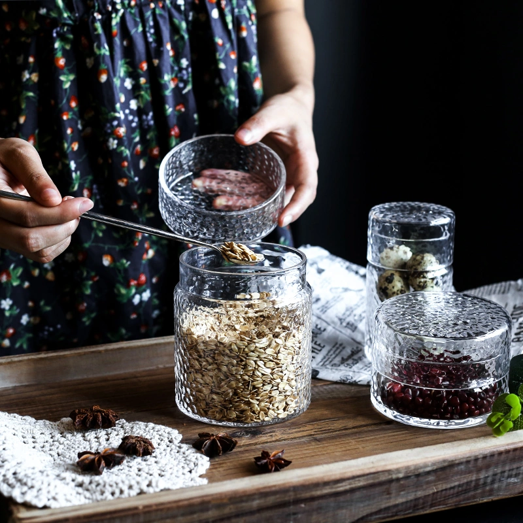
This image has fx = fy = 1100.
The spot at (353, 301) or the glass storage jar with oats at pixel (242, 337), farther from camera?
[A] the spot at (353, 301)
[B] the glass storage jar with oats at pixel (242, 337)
A
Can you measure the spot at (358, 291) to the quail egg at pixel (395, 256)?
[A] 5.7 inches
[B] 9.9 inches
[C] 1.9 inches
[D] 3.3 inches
A
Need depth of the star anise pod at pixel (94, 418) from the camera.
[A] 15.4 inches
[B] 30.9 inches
B
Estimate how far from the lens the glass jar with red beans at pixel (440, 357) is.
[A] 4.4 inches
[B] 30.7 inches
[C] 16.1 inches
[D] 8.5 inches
B
